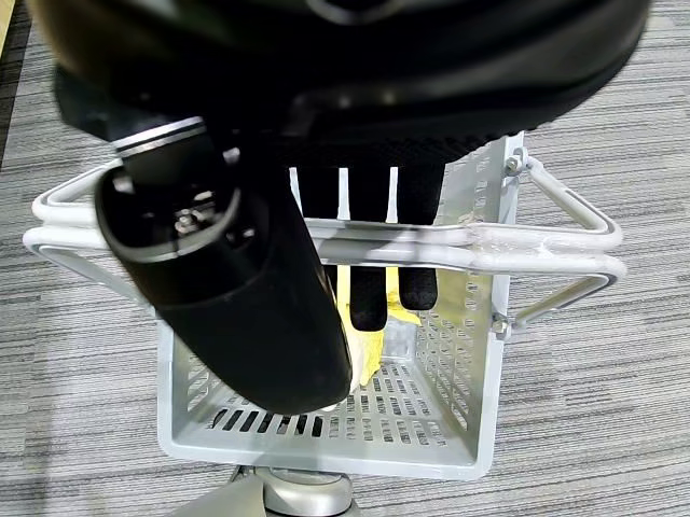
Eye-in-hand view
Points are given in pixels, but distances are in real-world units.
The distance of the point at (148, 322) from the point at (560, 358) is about 786 mm.
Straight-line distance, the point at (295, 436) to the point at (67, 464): 575 mm.
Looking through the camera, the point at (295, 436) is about 283 mm away.
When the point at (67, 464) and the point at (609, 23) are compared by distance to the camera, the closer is the point at (609, 23).
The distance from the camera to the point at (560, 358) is 601 mm.
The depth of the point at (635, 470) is 549 mm.
